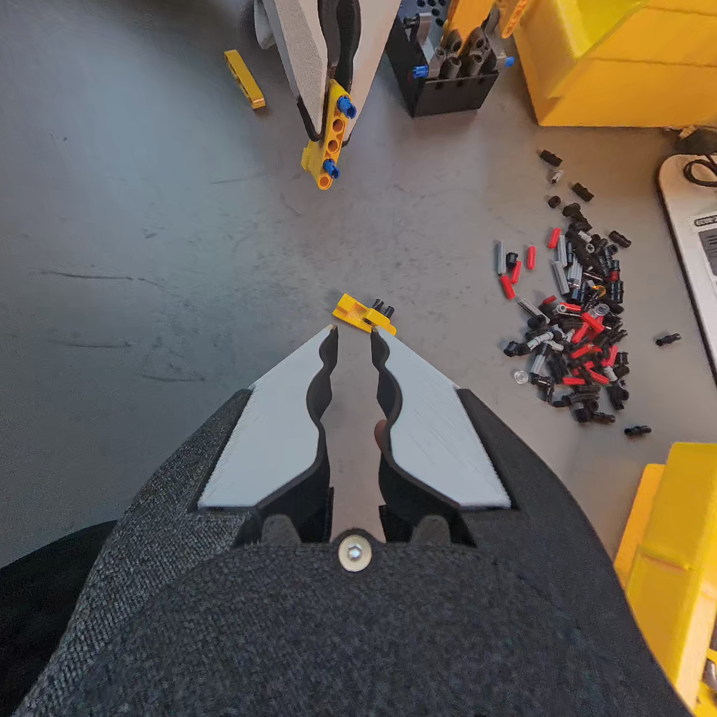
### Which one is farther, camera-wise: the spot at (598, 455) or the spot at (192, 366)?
spot at (598, 455)

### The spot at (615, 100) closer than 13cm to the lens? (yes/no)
no

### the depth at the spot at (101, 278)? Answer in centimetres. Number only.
16.0

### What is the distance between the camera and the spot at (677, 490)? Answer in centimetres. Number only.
16.1

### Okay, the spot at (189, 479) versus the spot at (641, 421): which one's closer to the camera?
spot at (189, 479)

